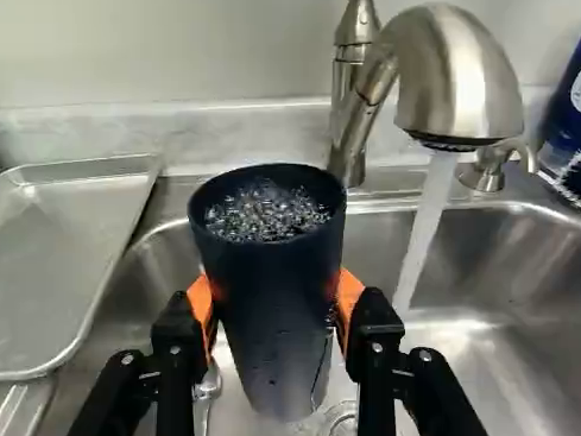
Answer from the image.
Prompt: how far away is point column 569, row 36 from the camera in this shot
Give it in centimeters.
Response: The estimated depth of point column 569, row 36 from the camera is 41.2 cm.

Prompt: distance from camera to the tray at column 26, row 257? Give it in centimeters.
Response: The depth of the tray at column 26, row 257 is 29.7 cm.

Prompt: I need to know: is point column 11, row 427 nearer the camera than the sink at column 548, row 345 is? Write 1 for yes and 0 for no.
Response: 1

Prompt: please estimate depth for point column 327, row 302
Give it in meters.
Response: The estimated depth of point column 327, row 302 from the camera is 0.124 m.

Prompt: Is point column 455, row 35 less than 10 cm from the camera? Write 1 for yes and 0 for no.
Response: 0

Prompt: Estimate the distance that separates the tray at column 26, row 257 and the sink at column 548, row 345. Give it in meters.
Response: From the tray at column 26, row 257 to the sink at column 548, row 345 it is 0.663 m.

